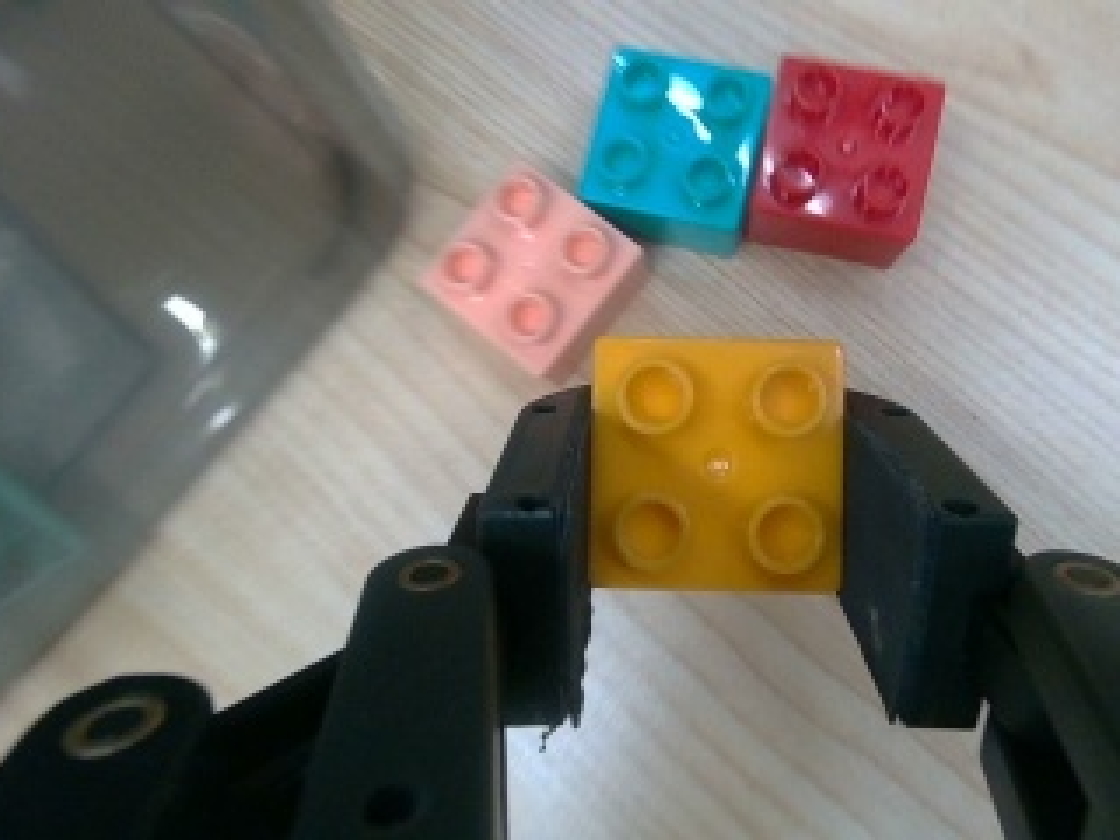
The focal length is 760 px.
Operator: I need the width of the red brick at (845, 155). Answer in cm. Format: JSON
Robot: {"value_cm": 3.1}
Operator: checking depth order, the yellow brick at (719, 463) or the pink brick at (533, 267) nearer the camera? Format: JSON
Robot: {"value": "yellow brick"}
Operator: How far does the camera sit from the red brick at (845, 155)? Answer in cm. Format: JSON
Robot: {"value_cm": 14.3}
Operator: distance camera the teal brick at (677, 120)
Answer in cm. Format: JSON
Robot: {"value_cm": 14.6}
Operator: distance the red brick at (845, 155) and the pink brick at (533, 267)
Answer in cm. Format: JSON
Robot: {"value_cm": 6.3}
